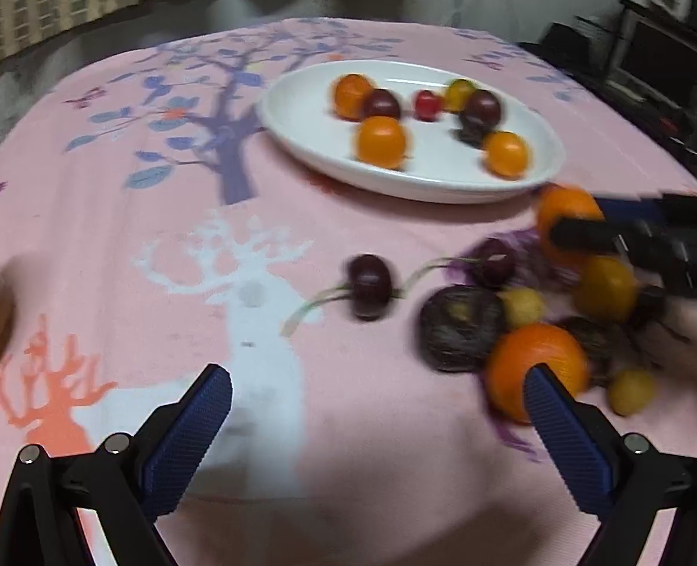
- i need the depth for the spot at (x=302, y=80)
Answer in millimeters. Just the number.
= 304
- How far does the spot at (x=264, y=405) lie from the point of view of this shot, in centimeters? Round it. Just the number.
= 14
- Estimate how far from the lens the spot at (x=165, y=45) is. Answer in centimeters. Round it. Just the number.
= 47
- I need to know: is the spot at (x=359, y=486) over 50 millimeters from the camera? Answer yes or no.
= Yes.
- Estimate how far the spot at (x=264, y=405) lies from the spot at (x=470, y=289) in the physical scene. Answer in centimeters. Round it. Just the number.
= 11
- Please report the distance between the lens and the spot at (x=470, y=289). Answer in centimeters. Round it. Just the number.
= 16
